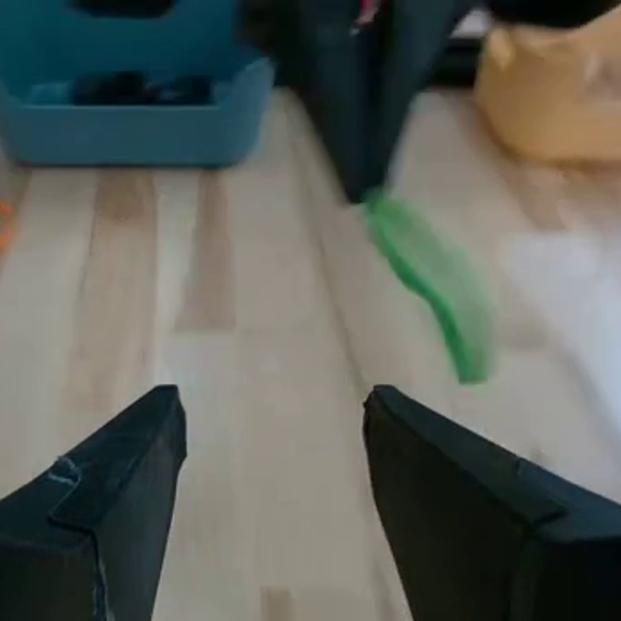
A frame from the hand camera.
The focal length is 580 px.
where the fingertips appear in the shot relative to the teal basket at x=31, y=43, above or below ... Below.
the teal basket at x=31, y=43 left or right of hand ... Left.
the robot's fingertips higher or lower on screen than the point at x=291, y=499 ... Higher.
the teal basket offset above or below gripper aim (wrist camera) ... 96mm up.
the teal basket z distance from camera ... 440mm.
